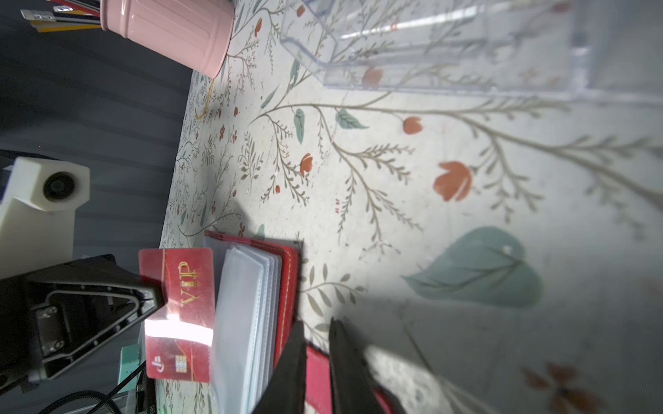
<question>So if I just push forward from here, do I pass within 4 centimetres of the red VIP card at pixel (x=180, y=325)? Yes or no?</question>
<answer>no</answer>
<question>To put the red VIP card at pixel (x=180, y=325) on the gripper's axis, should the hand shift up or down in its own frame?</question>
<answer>down</answer>
